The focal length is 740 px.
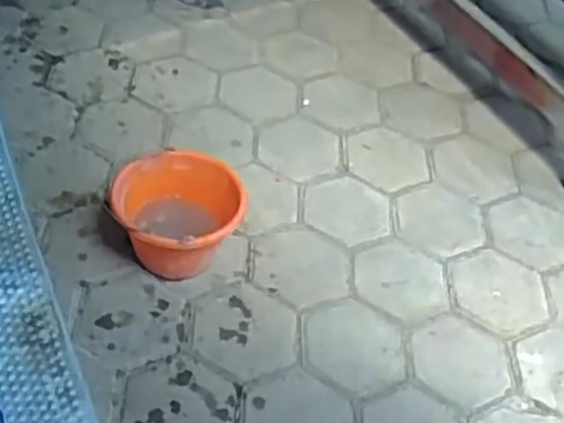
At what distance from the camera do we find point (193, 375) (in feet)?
4.164

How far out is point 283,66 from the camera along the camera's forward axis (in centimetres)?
192.2

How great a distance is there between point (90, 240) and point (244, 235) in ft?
1.009

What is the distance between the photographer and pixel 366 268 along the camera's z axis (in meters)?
1.493

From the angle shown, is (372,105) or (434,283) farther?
(372,105)

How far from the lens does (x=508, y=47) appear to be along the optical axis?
1.757 m

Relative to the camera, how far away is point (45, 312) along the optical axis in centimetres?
107.3

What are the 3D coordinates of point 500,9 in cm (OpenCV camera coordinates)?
(61.0, -56.4, 226.4)

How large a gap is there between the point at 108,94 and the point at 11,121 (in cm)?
24.5

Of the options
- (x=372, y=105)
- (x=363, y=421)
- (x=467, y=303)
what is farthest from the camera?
(x=372, y=105)

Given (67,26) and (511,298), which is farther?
(67,26)

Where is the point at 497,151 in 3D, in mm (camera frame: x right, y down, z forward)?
(481, -130, 1767)

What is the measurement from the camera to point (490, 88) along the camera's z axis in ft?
6.502

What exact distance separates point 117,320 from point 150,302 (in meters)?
0.074

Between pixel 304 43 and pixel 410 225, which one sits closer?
pixel 410 225

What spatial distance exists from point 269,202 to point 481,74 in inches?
27.94

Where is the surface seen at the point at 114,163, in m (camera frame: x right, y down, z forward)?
(-0.366, -0.105, 1.614)

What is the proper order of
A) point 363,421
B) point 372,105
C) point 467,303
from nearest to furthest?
point 363,421
point 467,303
point 372,105

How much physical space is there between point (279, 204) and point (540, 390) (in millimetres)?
617

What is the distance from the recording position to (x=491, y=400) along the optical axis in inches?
52.83

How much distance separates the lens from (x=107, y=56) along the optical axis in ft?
6.047

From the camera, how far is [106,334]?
51.02 inches

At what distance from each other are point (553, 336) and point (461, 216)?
31.1 cm
